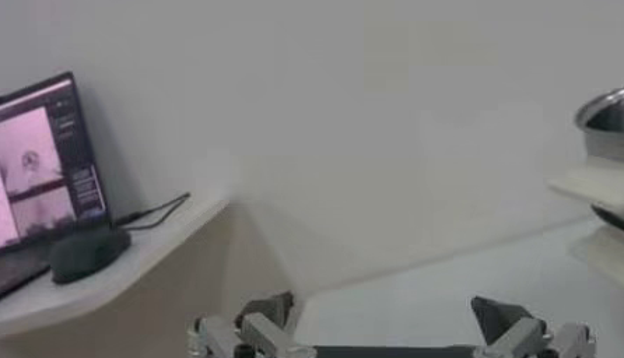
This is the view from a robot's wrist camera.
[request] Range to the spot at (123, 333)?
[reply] 87 centimetres, roughly.
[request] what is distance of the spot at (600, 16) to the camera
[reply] Close to 59 centimetres.
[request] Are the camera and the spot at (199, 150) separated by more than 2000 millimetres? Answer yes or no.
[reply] No
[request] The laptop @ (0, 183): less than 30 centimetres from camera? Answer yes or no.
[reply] No
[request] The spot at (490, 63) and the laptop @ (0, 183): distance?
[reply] Close to 80 centimetres.
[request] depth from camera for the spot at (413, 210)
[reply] Maybe 71 centimetres.
